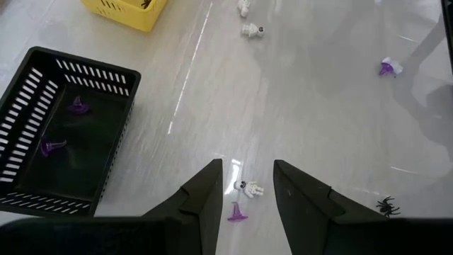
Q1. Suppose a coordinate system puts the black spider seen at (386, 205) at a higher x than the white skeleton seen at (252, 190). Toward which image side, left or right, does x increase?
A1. right

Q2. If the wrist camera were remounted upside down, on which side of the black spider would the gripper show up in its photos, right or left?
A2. right

